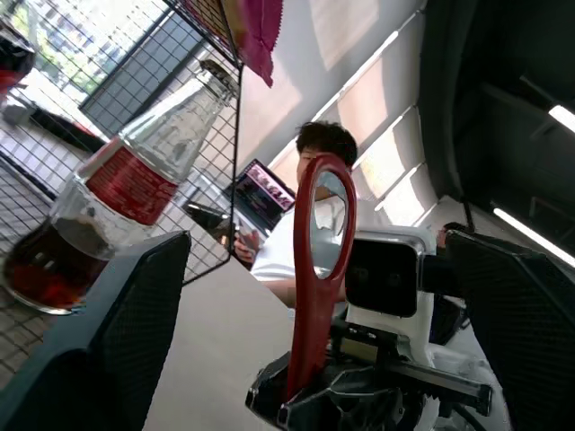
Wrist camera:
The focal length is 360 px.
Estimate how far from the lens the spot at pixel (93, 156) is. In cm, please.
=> About 20.3 cm from the camera.
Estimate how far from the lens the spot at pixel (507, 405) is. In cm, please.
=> About 7.6 cm from the camera.
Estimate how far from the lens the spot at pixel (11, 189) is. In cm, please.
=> About 28.8 cm from the camera.
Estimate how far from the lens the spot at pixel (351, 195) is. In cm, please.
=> About 13.4 cm from the camera.
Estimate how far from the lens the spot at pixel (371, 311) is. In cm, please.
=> About 19.0 cm from the camera.
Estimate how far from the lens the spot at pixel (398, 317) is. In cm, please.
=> About 18.4 cm from the camera.
